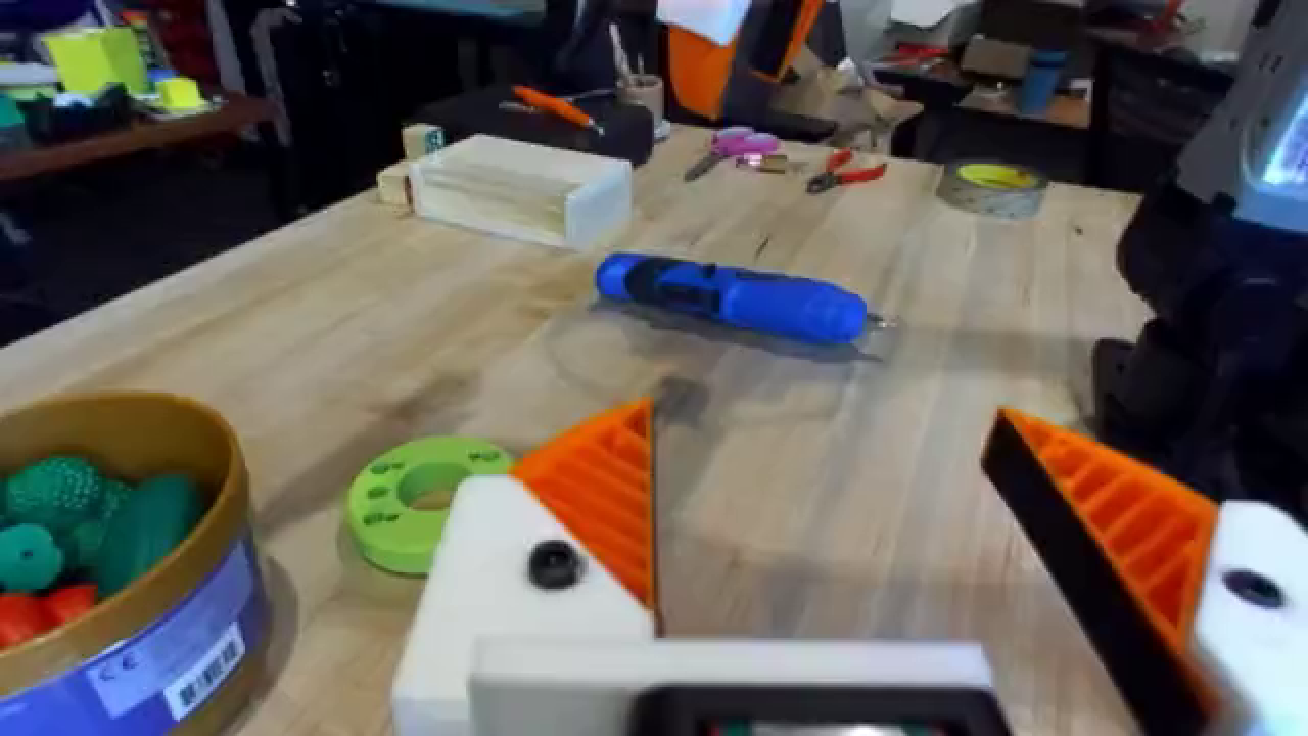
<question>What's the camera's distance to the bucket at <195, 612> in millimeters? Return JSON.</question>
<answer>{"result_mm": 252}</answer>
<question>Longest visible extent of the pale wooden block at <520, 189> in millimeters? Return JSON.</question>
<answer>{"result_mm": 214}</answer>
